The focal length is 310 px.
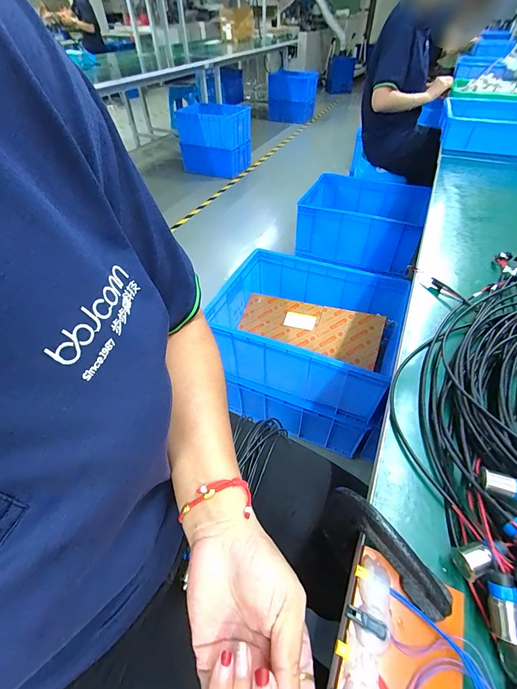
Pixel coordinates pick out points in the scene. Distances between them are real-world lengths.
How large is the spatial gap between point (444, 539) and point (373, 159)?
2.103 meters

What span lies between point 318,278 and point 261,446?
74.1cm

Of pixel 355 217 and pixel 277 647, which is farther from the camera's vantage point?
pixel 355 217

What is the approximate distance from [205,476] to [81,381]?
14.7cm

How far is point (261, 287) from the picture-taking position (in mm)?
1150

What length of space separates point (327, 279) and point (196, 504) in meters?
0.897

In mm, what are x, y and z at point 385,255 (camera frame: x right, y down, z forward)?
(543, -380, 1322)

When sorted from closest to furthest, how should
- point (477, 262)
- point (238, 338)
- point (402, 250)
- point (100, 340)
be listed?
point (100, 340) < point (477, 262) < point (238, 338) < point (402, 250)

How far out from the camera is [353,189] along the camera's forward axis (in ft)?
5.006

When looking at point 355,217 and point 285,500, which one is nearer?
point 285,500

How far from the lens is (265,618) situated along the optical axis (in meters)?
0.205

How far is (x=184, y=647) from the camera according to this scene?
315 mm

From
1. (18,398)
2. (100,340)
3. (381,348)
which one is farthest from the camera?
(381,348)

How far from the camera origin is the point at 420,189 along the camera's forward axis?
1.409 m

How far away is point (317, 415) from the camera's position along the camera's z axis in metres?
0.919

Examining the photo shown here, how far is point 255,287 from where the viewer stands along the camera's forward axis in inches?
44.04

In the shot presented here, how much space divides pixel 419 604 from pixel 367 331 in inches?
31.22

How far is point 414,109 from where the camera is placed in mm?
1469

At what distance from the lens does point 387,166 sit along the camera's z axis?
1.781 meters

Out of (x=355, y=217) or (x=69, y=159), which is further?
(x=355, y=217)

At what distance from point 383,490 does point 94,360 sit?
0.258 metres

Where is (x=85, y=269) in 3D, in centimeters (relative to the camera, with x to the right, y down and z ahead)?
(-9.6, -4.1, 17.1)

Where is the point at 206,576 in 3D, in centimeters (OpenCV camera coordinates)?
(-3.8, 16.9, 22.5)
